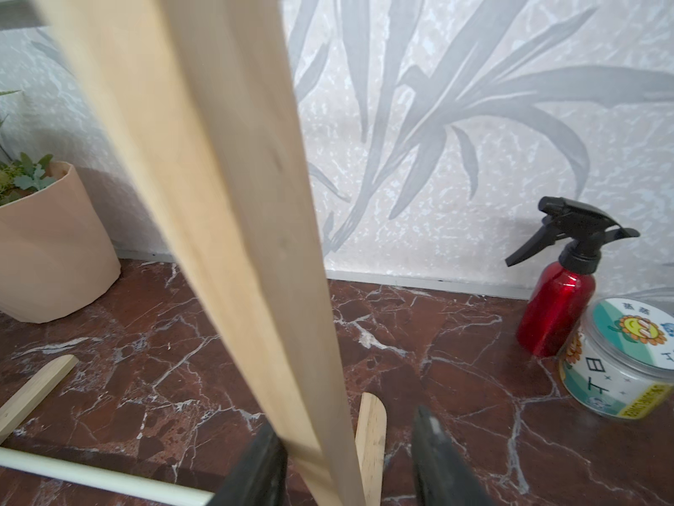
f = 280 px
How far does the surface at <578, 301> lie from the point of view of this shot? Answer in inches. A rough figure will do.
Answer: about 11 in
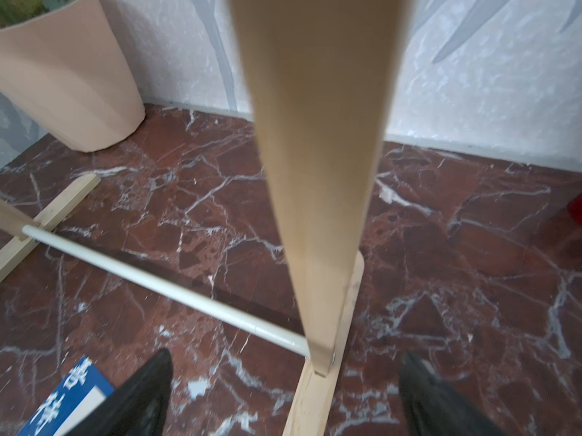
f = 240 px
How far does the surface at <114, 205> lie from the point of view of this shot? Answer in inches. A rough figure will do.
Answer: about 14 in
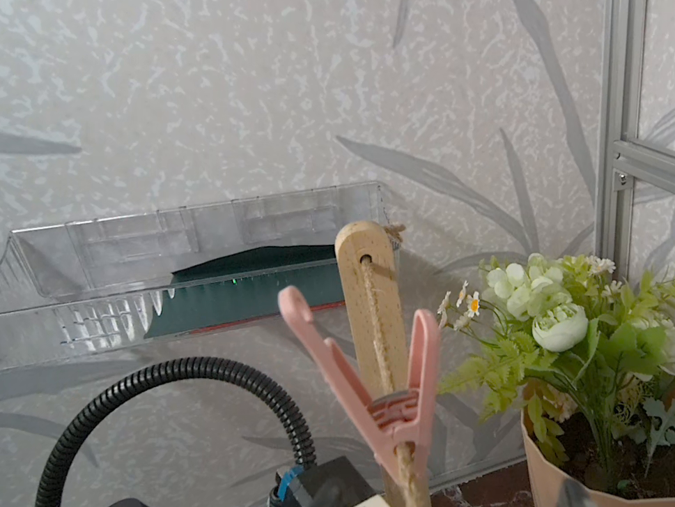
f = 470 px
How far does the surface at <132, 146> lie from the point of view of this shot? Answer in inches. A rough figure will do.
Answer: about 20 in
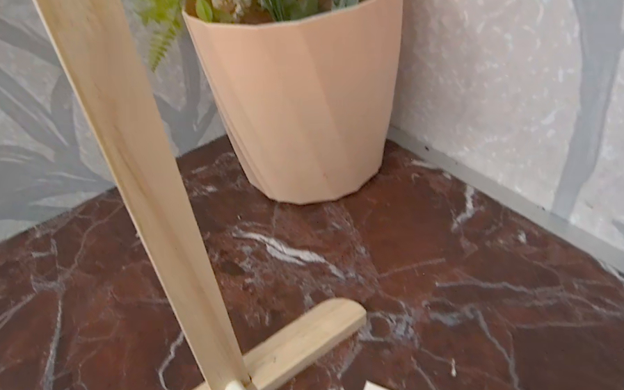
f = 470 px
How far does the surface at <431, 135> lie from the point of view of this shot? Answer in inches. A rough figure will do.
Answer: about 22 in
